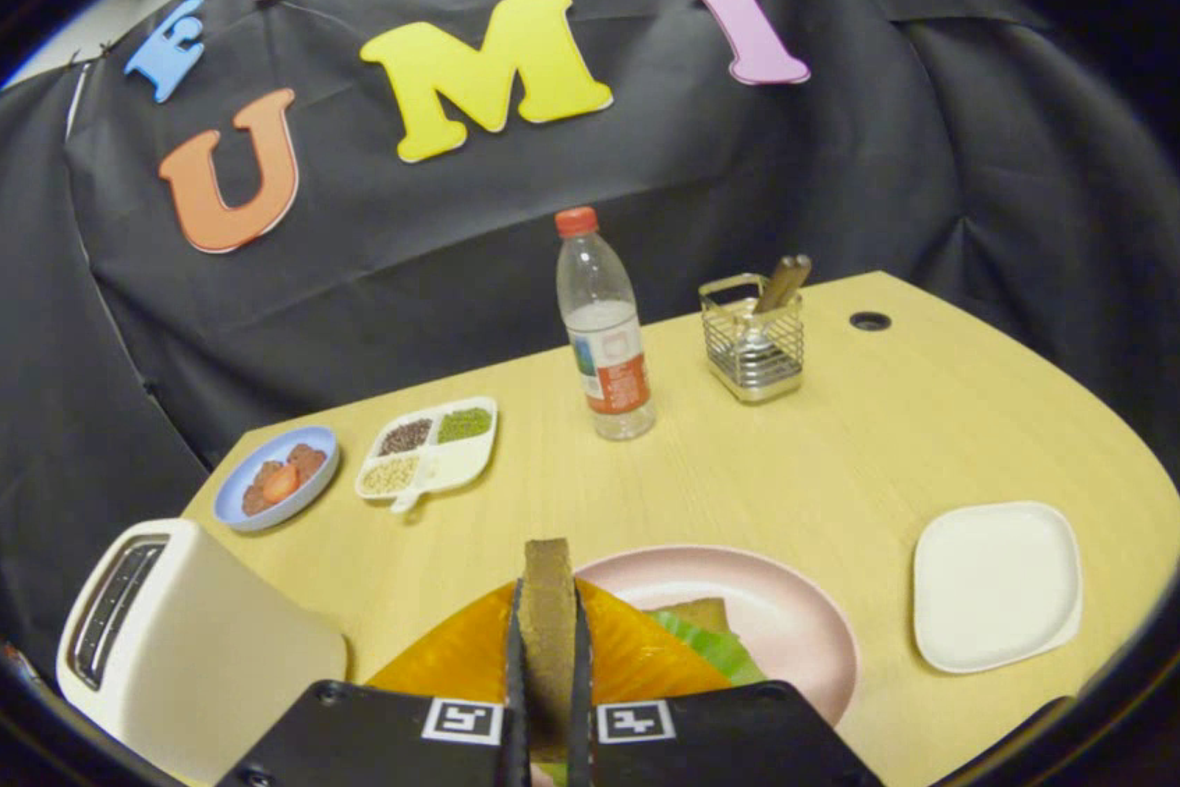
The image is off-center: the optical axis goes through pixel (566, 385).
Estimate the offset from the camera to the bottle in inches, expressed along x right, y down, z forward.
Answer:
(1.0, -2.6, 13.4)
